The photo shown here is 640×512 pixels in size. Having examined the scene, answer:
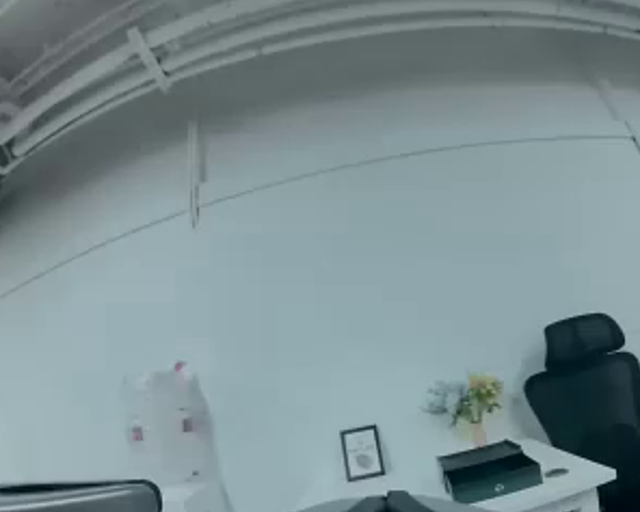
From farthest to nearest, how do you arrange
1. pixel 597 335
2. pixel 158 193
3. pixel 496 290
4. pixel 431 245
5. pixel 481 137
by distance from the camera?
pixel 158 193, pixel 481 137, pixel 431 245, pixel 496 290, pixel 597 335

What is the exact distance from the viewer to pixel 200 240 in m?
1.691

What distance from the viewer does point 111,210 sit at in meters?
1.950

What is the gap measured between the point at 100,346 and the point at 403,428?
5.285ft

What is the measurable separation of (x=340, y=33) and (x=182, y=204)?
1.192 m

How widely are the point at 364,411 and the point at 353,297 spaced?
19.23 inches

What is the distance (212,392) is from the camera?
1377 mm

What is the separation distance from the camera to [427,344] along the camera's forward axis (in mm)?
1246

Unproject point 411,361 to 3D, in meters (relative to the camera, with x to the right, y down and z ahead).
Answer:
(0.367, 0.424, 1.233)

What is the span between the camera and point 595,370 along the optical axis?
3.148 feet

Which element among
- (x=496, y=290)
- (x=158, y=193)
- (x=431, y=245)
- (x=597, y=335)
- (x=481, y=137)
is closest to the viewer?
(x=597, y=335)

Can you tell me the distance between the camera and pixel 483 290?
1.279 metres

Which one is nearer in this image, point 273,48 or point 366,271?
point 366,271

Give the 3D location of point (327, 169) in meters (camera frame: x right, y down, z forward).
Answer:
(0.032, -0.436, 1.683)

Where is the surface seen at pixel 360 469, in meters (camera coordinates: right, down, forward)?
(0.128, 0.804, 1.056)

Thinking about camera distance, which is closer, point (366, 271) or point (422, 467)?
point (422, 467)

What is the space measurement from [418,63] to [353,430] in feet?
6.812

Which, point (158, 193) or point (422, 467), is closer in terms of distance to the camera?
point (422, 467)

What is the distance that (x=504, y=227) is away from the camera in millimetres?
1368

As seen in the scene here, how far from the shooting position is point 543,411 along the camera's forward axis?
3.116 feet

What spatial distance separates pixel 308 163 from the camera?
1725 millimetres

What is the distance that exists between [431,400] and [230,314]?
3.164 feet

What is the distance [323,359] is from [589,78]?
7.844 feet
